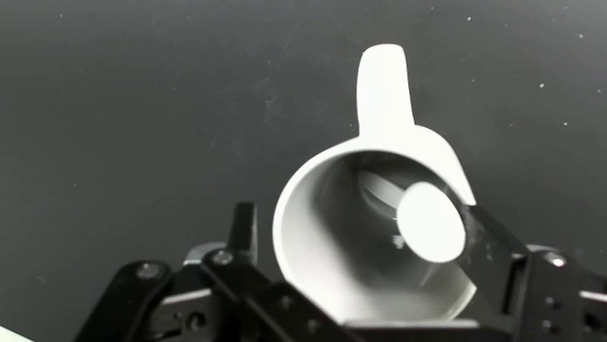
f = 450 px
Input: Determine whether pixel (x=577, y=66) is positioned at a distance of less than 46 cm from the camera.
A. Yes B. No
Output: A
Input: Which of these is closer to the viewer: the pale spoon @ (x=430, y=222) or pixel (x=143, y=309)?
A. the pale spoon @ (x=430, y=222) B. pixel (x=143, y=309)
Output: B
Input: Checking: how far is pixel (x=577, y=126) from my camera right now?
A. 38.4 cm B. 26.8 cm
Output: B
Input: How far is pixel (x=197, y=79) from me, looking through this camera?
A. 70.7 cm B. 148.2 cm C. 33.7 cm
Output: C
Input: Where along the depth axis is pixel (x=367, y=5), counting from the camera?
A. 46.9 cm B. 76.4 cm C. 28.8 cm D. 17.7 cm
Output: C
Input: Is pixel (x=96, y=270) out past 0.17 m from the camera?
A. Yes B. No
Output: A
